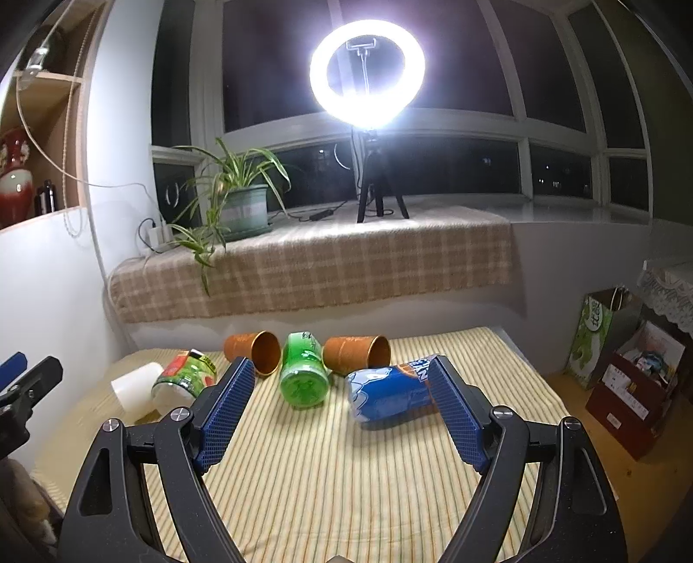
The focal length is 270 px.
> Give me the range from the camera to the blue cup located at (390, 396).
28.0 cm
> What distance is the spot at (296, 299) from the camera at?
49.7 cm
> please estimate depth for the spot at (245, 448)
27.3 cm
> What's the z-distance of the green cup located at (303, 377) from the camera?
32.4 cm
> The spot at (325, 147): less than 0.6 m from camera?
nope
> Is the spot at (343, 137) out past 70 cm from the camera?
yep
